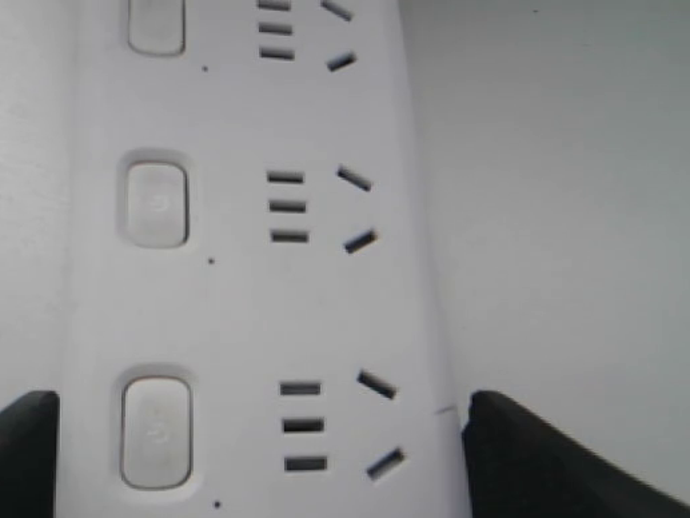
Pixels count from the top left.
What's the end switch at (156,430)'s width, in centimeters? Best guess: 1.1 cm.
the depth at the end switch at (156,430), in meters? Somewhere near 0.108 m.
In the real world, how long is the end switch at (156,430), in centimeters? It's about 1.8 cm long.
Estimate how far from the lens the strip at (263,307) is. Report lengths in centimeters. The depth is 11.7 cm.
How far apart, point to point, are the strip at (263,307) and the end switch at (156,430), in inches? About 1.1 in.
